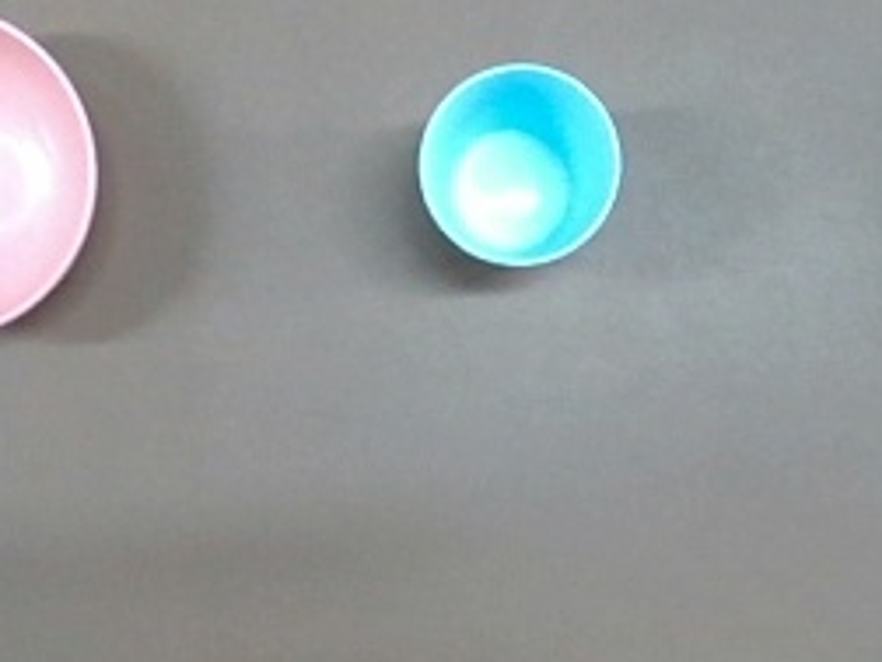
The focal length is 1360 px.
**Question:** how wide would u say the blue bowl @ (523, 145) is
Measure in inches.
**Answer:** Just about 3.3 in.

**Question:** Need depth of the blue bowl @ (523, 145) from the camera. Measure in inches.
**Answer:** Roughly 23.2 in from the viewpoint.

